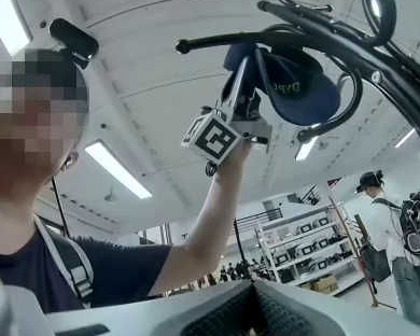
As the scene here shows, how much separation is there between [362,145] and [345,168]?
0.940 m

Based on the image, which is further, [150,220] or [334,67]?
[150,220]

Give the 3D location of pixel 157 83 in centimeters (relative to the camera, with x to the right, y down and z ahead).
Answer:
(-53.6, -83.7, 163.2)

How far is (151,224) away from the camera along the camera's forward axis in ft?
12.660

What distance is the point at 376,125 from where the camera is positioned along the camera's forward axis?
2.269m

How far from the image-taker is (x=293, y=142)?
252.2 cm

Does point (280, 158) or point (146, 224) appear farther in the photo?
point (146, 224)

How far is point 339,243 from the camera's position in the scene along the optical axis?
2.269 m

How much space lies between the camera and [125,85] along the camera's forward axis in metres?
1.571

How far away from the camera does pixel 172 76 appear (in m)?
1.606

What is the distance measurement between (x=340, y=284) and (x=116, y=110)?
168.17 inches

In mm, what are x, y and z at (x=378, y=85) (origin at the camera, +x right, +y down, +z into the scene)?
(158, -97, 107)

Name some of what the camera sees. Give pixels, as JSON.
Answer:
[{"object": "cap", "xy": [291, 83]}]

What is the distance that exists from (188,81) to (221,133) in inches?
64.20

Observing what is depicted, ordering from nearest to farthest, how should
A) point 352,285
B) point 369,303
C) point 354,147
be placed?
point 369,303 → point 352,285 → point 354,147

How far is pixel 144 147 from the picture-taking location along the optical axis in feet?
7.003

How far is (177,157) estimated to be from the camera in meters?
2.541

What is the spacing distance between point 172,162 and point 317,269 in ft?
10.700
